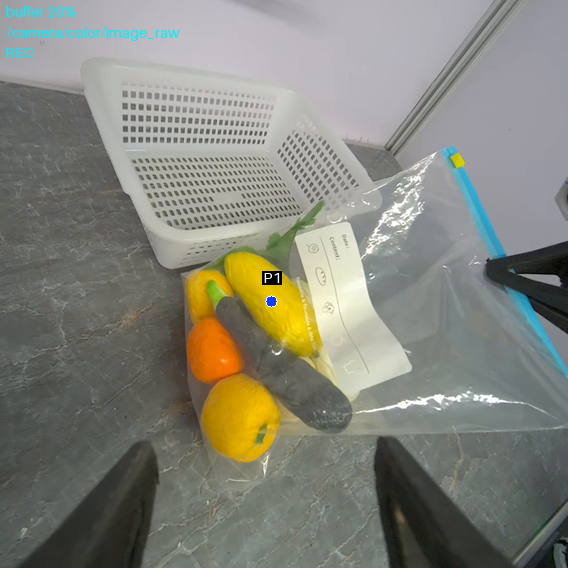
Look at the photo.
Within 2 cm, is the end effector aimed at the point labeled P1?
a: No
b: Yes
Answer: a
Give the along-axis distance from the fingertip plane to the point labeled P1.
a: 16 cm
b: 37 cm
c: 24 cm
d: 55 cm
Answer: a
